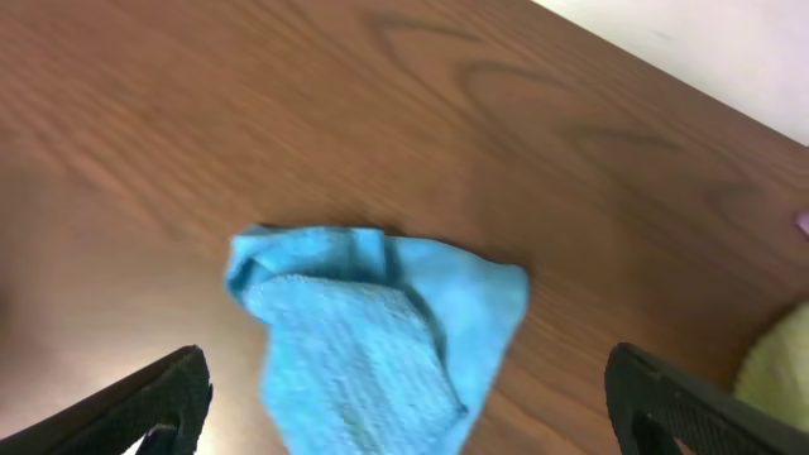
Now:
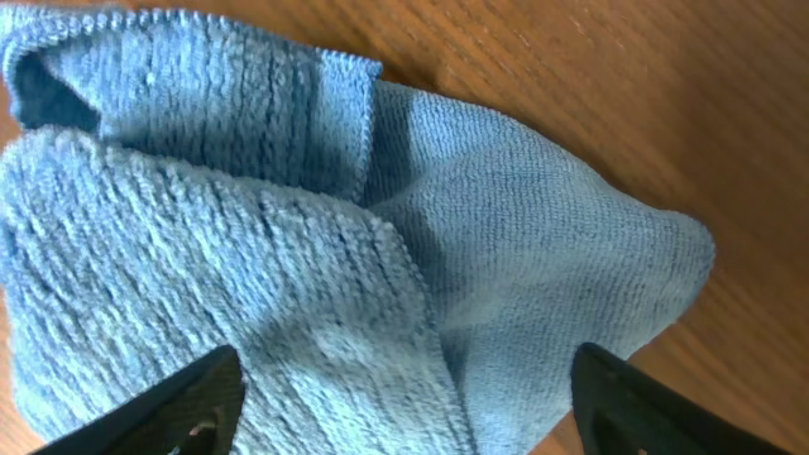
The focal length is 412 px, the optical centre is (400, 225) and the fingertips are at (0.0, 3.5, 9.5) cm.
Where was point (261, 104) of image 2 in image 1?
[334, 254]
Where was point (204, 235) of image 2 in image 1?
[340, 303]
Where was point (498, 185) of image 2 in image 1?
[439, 269]
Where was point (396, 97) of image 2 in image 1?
[389, 241]
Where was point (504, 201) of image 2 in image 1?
[443, 275]
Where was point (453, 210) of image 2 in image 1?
[423, 282]
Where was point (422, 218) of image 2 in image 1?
[412, 287]
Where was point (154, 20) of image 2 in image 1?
[298, 232]
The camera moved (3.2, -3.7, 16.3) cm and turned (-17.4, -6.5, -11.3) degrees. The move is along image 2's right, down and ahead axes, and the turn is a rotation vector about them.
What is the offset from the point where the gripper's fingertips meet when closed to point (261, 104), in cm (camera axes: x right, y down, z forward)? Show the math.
Match in image 1: (334, 254)
Lens distortion: small
With the camera's turn undone = (334, 254) rotated by (17.4, 6.5, 11.3) degrees = (388, 119)
Shift in x = 388 − 261 = 127 px
Pixels from centre = 388 − 400 = -12 px
Depth = (focal length × move right − pixels from centre × move ahead) ÷ shift = (412 × 3.2 − (-12) × 16.3) ÷ 127 = (1318.4 − (-195.6)) ÷ 127 = 1514 ÷ 127 = 11.9 cm
Right of the camera = (x − centre x) × depth ÷ focal length = (261 − 400) × 11.9 ÷ 412 = -4.0 cm
Down from the camera = (y − centre y) × depth ÷ focal length = (104 − 225) × 11.9 ÷ 412 = -3.5 cm
From the fingertips = (right, down, depth) − fingertips = (-4.0, -3.5, 11.9) − (0.0, 3.5, 9.5) = (-4.0, -7.0, 2.4) cm
Between the fingers? no
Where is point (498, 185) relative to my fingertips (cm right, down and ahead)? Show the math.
Match in image 1: (439, 269)
Lens distortion: small
With the camera's turn undone = (439, 269) rotated by (17.4, 6.5, 11.3) degrees = (491, 155)
Shift in y = 155 − 185 = -30 px
Pixels from centre = 155 − 225 = -70 px
Depth = (focal length × move down − pixels from centre × move ahead) ÷ shift = (412 × (-3.7) − (-70) × 16.3) ÷ (-30) = (-1524.4 − (-1141)) ÷ (-30) = -383.4 ÷ (-30) = 12.8 cm
Right of the camera = (x − centre x) × depth ÷ focal length = (498 − 400) × 12.8 ÷ 412 = 3.0 cm
Down from the camera = (y − centre y) × depth ÷ focal length = (185 − 225) × 12.8 ÷ 412 = -1.2 cm
From the fingertips = (right, down, depth) − fingertips = (3.0, -1.2, 12.8) − (0.0, 3.5, 9.5) = (3.0, -4.7, 3.3) cm
Between the fingers? no
